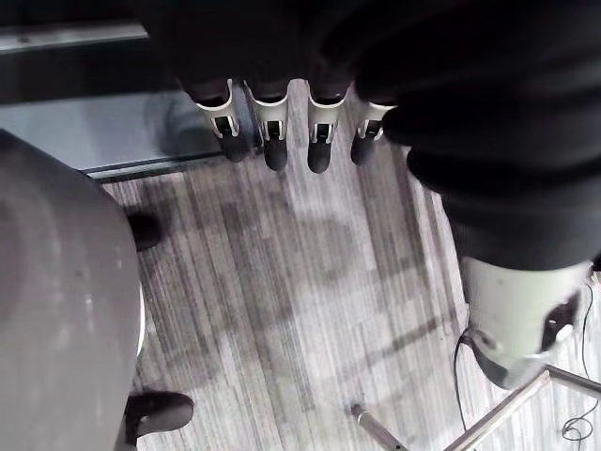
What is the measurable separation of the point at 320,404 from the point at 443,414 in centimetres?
41.8

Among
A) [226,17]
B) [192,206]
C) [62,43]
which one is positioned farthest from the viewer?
[192,206]

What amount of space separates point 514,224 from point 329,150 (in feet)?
0.350

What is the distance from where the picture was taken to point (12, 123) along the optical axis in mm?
350

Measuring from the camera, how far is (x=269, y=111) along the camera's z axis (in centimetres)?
12.6

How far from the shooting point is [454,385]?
0.857 metres

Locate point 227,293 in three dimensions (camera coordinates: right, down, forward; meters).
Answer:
(-0.171, 0.125, 0.601)

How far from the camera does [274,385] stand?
0.644 meters

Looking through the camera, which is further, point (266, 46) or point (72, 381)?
point (72, 381)

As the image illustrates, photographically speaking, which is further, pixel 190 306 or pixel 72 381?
pixel 190 306

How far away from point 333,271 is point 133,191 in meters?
0.451

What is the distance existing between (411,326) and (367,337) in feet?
0.470

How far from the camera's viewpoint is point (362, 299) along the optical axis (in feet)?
2.380

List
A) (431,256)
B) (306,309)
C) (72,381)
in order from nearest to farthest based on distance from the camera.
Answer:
(72,381) → (306,309) → (431,256)

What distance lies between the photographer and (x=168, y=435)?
56.5 centimetres

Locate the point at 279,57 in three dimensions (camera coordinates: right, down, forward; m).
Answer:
(-0.008, -0.045, 0.074)

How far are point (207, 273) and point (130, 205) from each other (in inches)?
7.44

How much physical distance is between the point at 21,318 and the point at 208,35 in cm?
12.1

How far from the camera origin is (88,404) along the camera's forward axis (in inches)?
5.45

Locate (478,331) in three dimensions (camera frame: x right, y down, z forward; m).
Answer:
(0.068, 0.039, 0.115)

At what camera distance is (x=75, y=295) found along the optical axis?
132 mm

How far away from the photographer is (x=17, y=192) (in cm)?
11.2

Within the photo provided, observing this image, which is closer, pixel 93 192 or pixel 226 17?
pixel 226 17
